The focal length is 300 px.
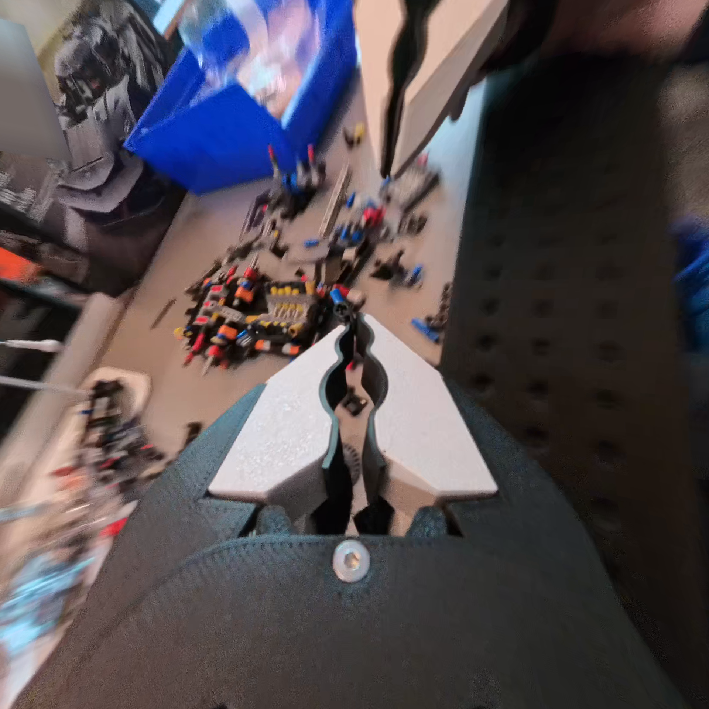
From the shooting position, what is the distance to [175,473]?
0.220ft

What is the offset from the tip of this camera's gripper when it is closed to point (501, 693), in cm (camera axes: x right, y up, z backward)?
(1.8, -5.8, 11.5)

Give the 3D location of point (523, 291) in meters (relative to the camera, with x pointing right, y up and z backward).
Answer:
(0.089, 0.033, -0.156)

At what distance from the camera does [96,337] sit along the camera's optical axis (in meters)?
0.478

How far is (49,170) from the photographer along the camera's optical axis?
0.385 meters

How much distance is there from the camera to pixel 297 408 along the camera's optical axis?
0.277 feet

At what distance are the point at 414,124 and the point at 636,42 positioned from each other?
177 mm

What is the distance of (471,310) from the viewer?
0.544ft

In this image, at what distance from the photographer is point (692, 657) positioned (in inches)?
3.63

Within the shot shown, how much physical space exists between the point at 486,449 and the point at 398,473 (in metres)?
0.023

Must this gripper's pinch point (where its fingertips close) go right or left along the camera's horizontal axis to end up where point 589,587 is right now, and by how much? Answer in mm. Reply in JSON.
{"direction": "right", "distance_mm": 39}

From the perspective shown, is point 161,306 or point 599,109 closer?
point 599,109

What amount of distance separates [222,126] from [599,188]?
35.9 centimetres

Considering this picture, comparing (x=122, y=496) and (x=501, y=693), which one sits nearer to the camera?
(x=501, y=693)

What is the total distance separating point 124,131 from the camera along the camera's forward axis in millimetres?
448

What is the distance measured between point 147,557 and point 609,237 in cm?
21.0

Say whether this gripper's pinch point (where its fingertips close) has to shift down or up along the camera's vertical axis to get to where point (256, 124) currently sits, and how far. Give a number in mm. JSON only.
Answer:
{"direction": "up", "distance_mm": 223}

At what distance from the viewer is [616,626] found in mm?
45

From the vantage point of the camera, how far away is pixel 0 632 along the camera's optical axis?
19.9 cm

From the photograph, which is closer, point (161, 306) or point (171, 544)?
point (171, 544)

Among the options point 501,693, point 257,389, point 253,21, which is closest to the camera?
point 501,693

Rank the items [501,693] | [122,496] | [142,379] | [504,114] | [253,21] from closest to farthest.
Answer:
[501,693], [504,114], [122,496], [142,379], [253,21]

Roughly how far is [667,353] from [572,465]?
0.060 m

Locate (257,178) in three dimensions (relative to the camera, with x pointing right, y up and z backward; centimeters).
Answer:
(-13.1, 23.7, -40.1)

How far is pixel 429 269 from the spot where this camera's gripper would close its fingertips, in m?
0.096

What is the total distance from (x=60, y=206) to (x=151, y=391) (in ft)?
0.974

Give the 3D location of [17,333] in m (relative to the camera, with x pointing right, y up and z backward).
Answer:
(-1.111, 0.069, -0.981)
